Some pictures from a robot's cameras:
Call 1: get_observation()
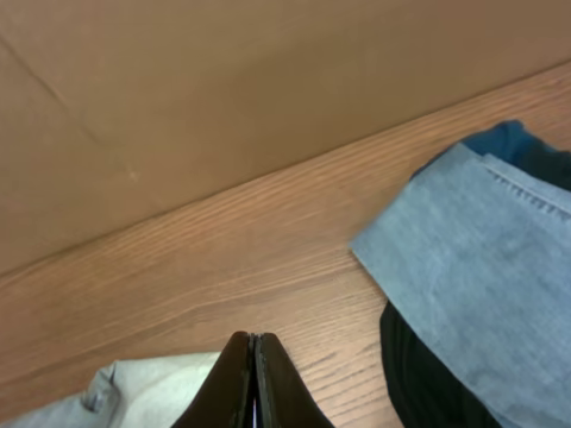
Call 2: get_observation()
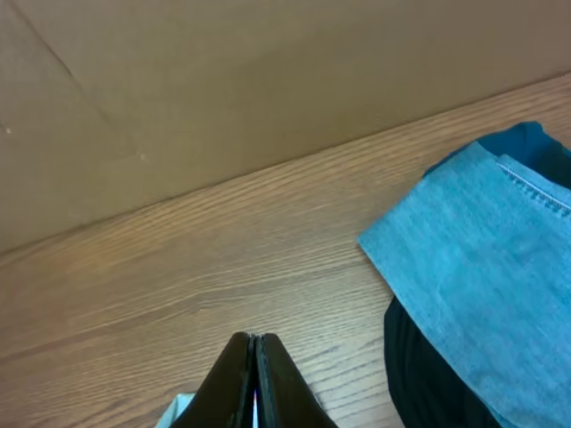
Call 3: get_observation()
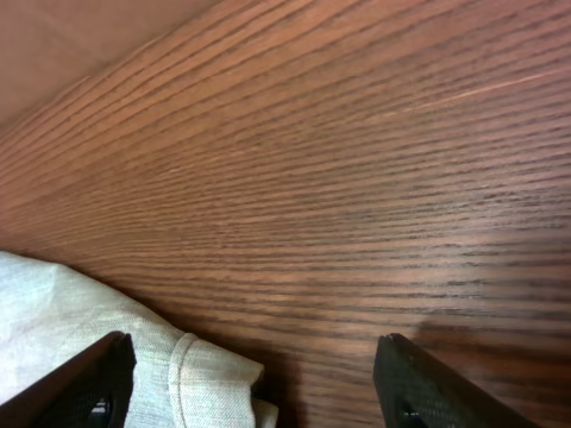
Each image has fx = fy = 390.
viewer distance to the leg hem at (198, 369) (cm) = 13.5
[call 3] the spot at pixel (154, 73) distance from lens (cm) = 21.2
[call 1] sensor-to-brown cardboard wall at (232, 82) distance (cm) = 40.9
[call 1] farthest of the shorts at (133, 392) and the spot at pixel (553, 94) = spot at pixel (553, 94)
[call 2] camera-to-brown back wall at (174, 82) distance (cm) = 39.3
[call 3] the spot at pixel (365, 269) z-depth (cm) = 13.6
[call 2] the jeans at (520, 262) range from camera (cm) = 39.5
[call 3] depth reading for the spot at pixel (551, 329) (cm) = 10.9
